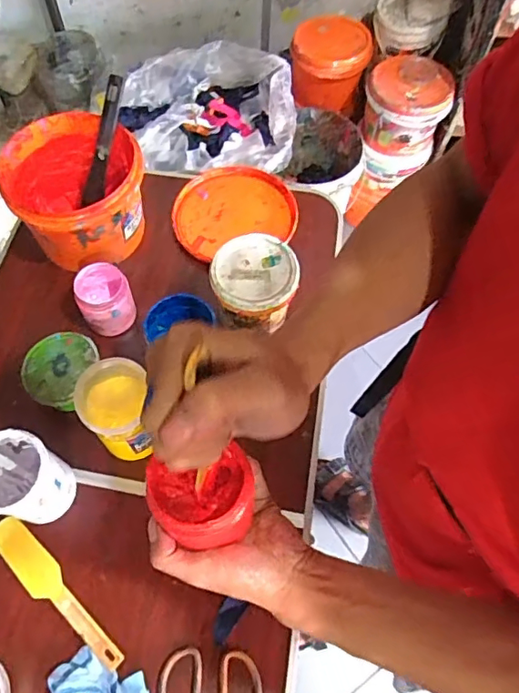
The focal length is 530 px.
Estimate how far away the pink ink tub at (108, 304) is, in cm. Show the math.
Edge pixels: (105, 262), (105, 337)
Physical span ≈ 12.1 cm
Apparent span = 337 - 262 = 75 px
Depth = focal length * physical span / apparent span = 530 * 12.1 / 75 = 85.5 cm
